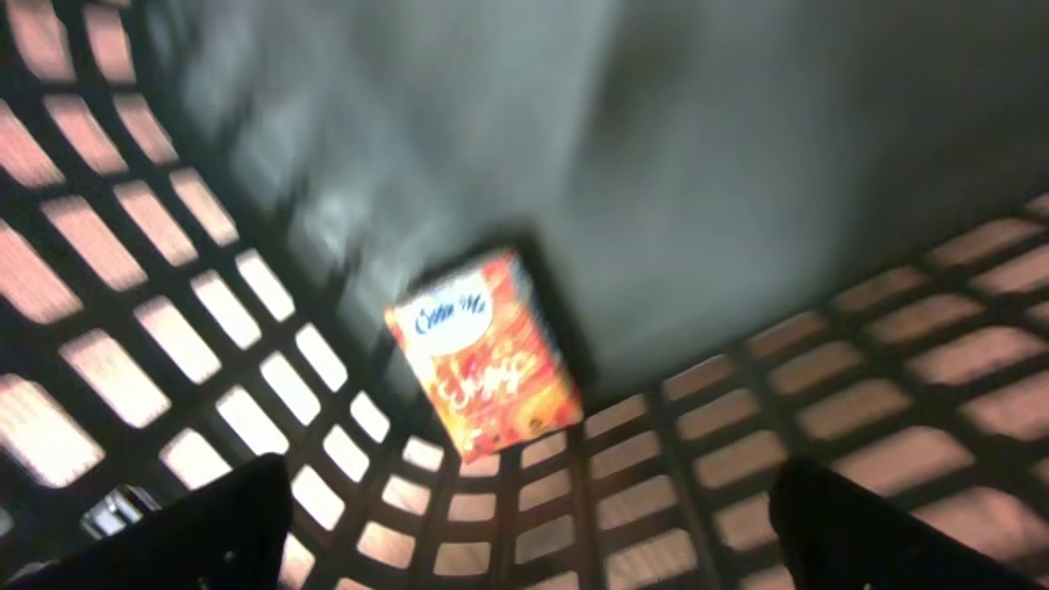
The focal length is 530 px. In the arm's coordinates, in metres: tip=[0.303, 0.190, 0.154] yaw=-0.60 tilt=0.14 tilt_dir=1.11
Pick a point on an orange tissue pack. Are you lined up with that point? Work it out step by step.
Orange tissue pack: pixel (467, 326)
Going straight down, the gripper lands at: (531, 290)
Gap right in the image ≈ -0.023 m
Gap up in the image ≈ -0.012 m
Image right, in the arm's axes = (cos(yaw), sin(yaw)) = (cos(-0.60), sin(-0.60)) = (0.825, -0.565)
Image up, in the arm's axes = (-sin(yaw), cos(yaw)) = (0.565, 0.825)
Move = gap right * image right + gap up * image up = -0.023 * (0.825, -0.565) + (-0.012) * (0.565, 0.825) = (-0.026, 0.003) m
Target = tip + move = (0.303, 0.190) + (-0.026, 0.003) = (0.277, 0.193) m
Length of the move = sqrt((-0.026)^2 + 0.003^2) = 0.026 m
Lined up (within 0.02 m)? 0.026 >= 0.02, so no
